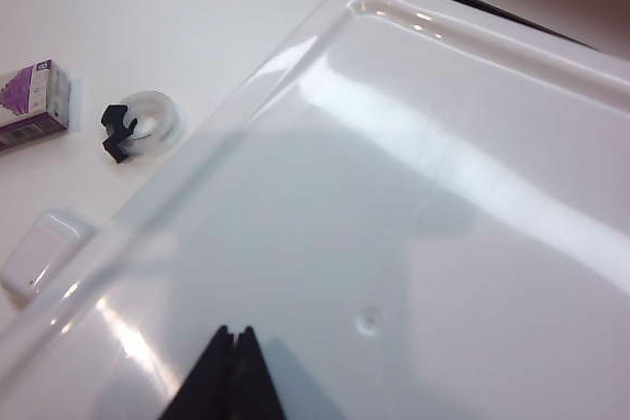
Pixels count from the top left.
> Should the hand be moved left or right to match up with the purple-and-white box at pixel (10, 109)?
left
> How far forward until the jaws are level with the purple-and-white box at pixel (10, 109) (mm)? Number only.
264
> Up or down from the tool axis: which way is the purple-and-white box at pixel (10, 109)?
down
